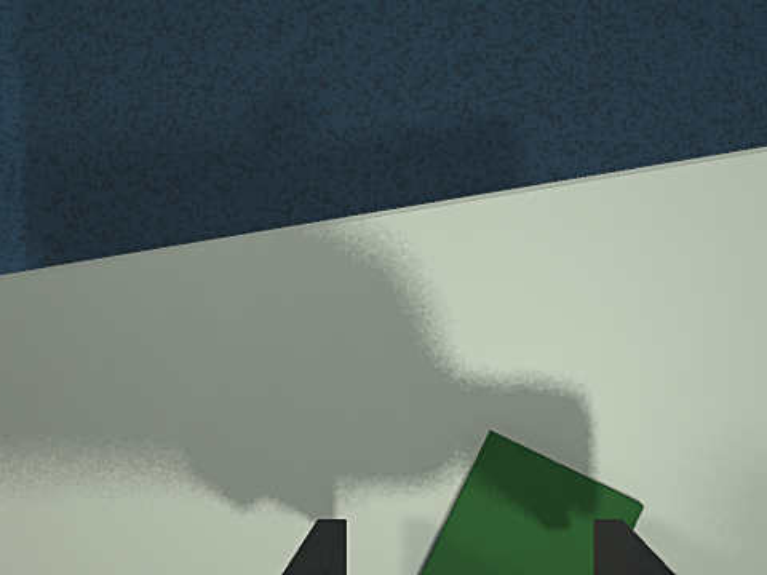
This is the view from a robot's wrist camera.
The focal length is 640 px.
Q: Tell me the up/down offset of point (625, 307) relative to the end effector's line of sight in the wrist image. (Unit: m) Reply in plain English.
A: Looking through the wrist camera, the vertical separation between the gripper's forward line and point (625, 307) is 0.066 meters up.
Q: Sideways, where's the tile located at (524, 516) compared to the fingertips? (Unit: m) Reply in plain English.
A: With respect to the gripper tips, the lateral displacement of the tile located at (524, 516) is 0.020 meters to the right.
Q: to reach point (625, 307) do the jaws go right?
A: Yes
Q: Along the approach axis only, how far from the fingertips to the tile located at (524, 516)? (Unit: m) Reply in plain English.
A: Ignoring sideways offset, the tile located at (524, 516) is ahead of the fingertips along the tool axis by 0.036 meters.
Q: Give the up/down error between the gripper's forward axis and point (727, 288), measured in the wrist camera view. (Unit: m) Reply in plain English.
A: Relative to where the jaws point in the wrist view, point (727, 288) is 0.072 meters up.
